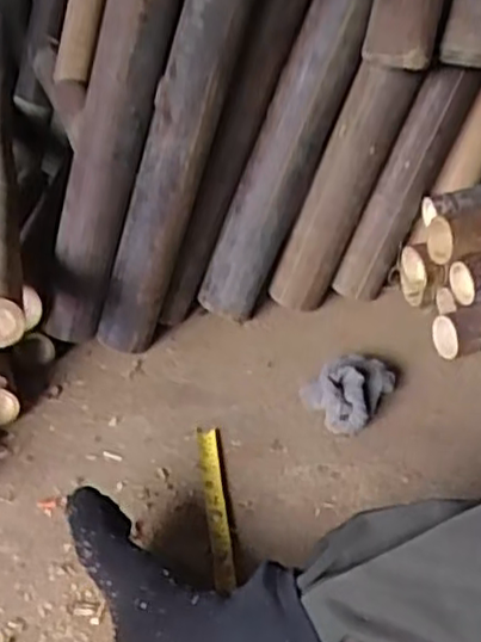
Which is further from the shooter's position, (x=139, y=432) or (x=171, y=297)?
(x=171, y=297)

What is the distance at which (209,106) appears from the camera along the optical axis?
37.29 inches

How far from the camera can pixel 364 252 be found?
3.596 ft

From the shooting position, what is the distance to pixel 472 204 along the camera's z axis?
3.417 ft

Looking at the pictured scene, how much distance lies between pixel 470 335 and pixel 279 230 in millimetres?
284

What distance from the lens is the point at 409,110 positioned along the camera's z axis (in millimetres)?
1015

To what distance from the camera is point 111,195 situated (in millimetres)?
1013

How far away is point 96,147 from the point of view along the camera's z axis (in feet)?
3.254

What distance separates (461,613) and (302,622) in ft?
0.395

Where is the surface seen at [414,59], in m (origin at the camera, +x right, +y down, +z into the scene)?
(0.190, -0.280, 0.931)

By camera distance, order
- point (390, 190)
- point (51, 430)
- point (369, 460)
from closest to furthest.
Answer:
point (369, 460) < point (51, 430) < point (390, 190)

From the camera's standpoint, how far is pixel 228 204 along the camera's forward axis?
1.079 metres

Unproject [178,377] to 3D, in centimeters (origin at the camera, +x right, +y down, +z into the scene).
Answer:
(-7.8, 7.3, 103.2)

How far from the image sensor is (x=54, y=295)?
40.60 inches

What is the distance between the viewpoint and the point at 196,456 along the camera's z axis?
913 mm

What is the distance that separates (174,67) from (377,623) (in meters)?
0.657

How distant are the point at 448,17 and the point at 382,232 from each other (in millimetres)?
265

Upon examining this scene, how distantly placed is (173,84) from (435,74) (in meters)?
0.299

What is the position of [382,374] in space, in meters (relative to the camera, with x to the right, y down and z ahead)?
(0.167, 0.063, 0.955)

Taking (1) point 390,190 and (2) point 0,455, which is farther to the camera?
(1) point 390,190

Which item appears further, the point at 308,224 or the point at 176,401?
the point at 308,224

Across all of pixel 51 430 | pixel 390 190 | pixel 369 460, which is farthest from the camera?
pixel 390 190

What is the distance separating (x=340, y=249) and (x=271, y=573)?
591mm
